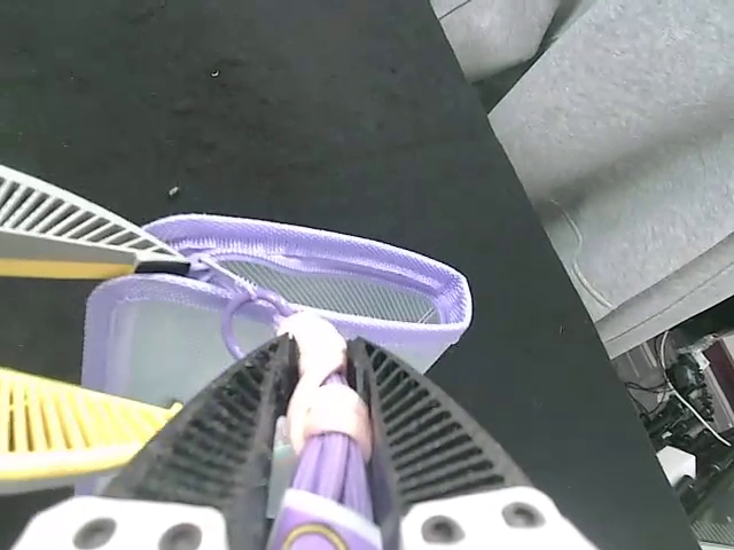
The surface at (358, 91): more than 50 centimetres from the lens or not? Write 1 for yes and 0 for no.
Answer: 0
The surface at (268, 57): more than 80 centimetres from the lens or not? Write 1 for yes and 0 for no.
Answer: 0
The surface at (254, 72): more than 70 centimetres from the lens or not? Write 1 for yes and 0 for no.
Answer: 0
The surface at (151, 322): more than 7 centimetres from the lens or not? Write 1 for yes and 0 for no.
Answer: 1
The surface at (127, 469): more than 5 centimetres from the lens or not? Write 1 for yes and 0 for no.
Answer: 1
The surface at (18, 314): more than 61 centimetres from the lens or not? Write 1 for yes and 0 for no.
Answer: 0
